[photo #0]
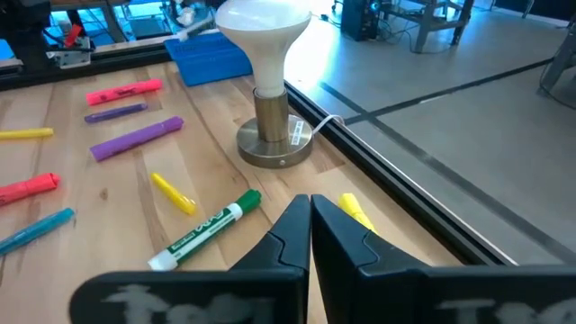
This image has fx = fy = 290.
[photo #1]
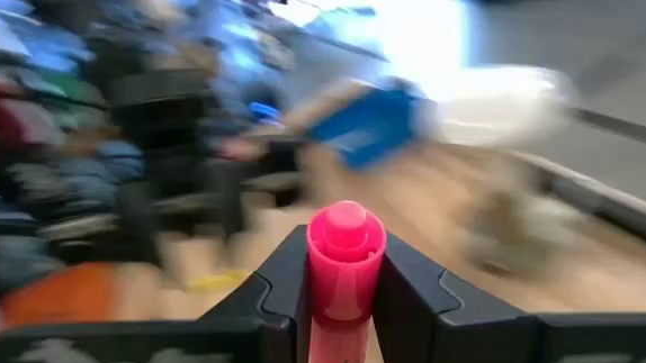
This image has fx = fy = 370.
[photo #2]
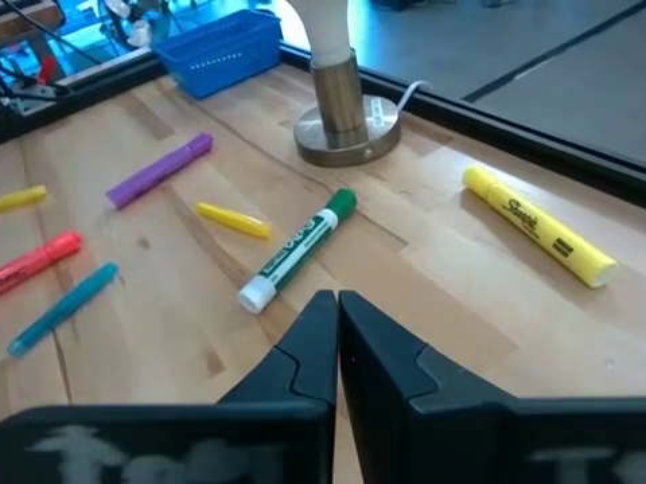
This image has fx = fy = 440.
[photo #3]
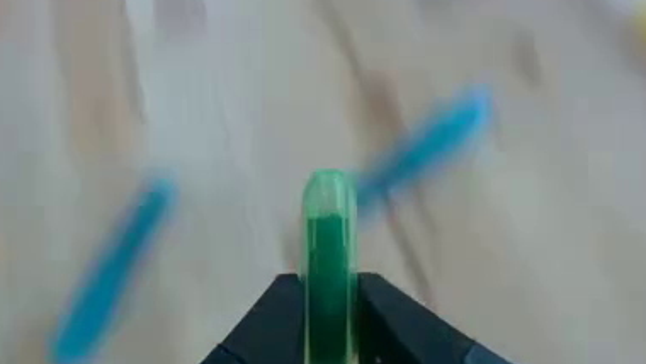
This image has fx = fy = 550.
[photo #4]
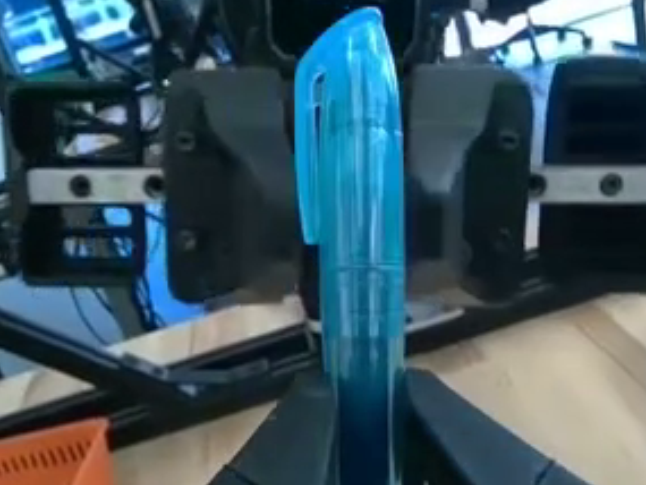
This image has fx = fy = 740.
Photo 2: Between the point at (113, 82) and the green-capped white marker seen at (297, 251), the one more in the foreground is the green-capped white marker seen at (297, 251).
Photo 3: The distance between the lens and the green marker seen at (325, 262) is 10cm.
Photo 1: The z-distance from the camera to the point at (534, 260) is 33cm.
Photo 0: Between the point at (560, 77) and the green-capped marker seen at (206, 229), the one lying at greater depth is the point at (560, 77).
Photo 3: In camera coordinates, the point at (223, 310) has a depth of 21cm.
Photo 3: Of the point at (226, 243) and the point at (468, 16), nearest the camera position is the point at (226, 243).
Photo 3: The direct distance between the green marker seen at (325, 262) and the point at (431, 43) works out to 19cm.
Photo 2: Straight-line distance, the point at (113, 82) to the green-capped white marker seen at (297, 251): 49cm.
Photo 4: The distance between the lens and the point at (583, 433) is 42cm.
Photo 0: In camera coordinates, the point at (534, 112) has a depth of 212cm.
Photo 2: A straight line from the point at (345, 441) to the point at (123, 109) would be 54cm long.
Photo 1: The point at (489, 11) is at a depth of 308cm.
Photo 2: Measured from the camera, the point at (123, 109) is 58cm away.
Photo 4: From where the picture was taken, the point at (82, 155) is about 20cm away.
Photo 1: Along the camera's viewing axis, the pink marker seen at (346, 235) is 8cm out.
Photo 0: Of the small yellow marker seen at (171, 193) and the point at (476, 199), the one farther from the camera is the point at (476, 199).
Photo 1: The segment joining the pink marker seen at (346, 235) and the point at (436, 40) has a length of 329cm.
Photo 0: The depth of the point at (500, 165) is 168cm.
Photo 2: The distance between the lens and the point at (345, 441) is 22cm.
